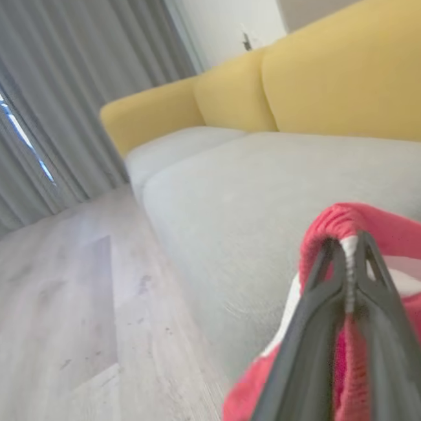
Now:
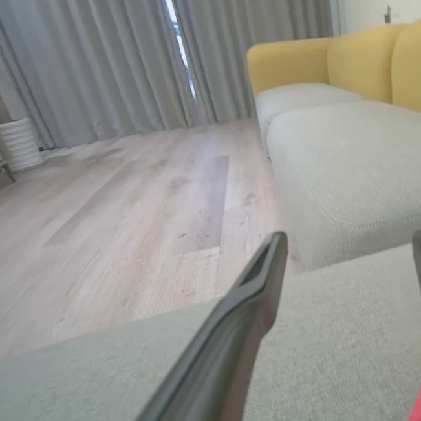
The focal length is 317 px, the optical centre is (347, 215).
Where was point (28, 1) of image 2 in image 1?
out of view
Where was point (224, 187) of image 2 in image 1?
[110, 279]
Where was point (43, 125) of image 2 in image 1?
out of view
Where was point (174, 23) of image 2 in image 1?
[1, 102]
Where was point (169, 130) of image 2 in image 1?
[30, 225]
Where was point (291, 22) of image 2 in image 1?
[145, 70]
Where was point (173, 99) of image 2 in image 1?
[24, 188]
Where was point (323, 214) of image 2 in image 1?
[224, 307]
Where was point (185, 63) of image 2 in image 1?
[27, 143]
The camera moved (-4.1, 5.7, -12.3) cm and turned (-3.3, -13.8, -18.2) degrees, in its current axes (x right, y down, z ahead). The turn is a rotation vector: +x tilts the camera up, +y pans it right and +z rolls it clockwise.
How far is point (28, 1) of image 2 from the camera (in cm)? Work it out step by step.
Same point in image 1: out of view, so can't triangulate
Depth by eye ≈ 238.8 cm
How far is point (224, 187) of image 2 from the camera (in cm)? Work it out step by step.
Same point in image 1: (110, 279)
Lens distortion: too large to triangulate
Depth by eye ≈ 159.3 cm
